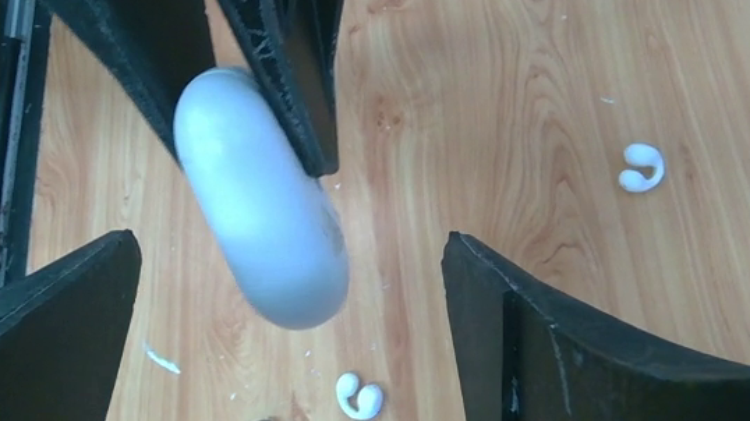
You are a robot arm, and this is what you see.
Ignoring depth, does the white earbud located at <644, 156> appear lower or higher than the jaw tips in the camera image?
Higher
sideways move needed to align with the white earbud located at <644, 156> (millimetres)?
Right: 198 mm
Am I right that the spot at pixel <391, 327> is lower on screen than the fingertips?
Yes
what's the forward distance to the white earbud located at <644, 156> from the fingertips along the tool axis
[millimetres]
Around 146 mm
